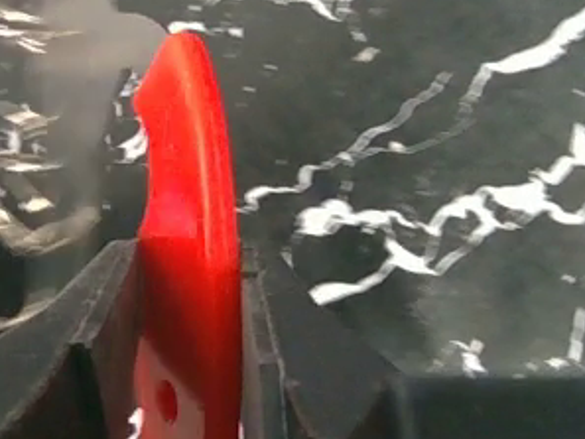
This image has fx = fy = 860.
(1) Tell me the distance from the camera to the spot at pixel <418, 193>. Reply in plain English.
Solution: It's about 0.315 m away.
(2) The spot at pixel <156, 105> — depth? Reply in plain English.
Solution: The spot at pixel <156, 105> sits about 0.138 m away.
(3) What's the z-distance of the spot at pixel <499, 201> from the camera? Reply in plain English.
Solution: Looks like 0.304 m.
(4) How distant is the spot at pixel <418, 193> from the spot at pixel <499, 201>? Reply in plain English.
Solution: Somewhere around 0.029 m.
(5) Length of the straight line joining the spot at pixel <324, 347> and the spot at pixel <69, 388>? Reply in plain English.
Solution: Estimated: 0.028 m.
